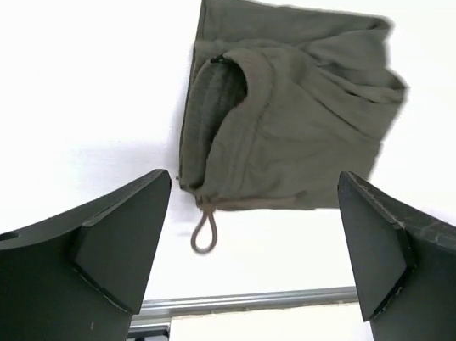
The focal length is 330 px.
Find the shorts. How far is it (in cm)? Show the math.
Location: (288, 116)
Endpoints: (186, 97), (390, 125)
Size in the image = √((390 − 186)² + (125 − 97)²) = 206 px
Real size ≈ 25.7 cm
Depth = focal length × real size / size in the image = 330 × 25.7 / 206 = 41.2 cm
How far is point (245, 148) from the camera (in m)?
0.39
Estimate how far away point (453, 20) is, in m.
0.44
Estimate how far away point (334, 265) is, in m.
0.52
